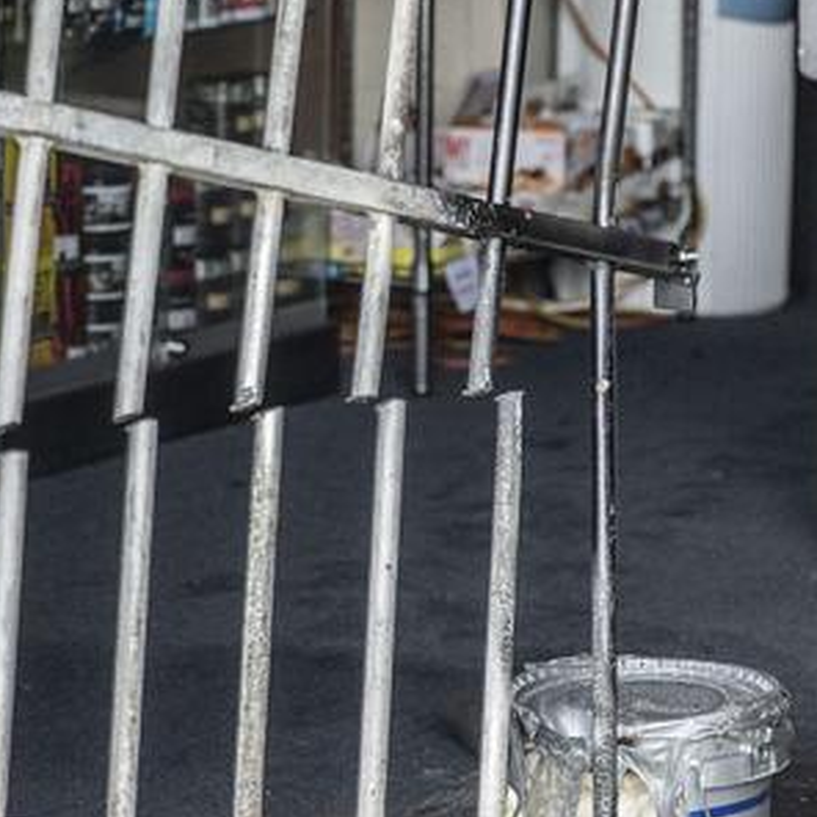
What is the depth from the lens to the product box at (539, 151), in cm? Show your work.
Opposite edges: (438, 153), (594, 153)
Actual size parallel to the image plane ≈ 32.4 cm
Apparent size = 594 - 438 = 156 px
Focal length ≈ 3600 px
Distance = focal length × actual size / apparent size = 3600 × 32.4 / 156 = 747.7 cm
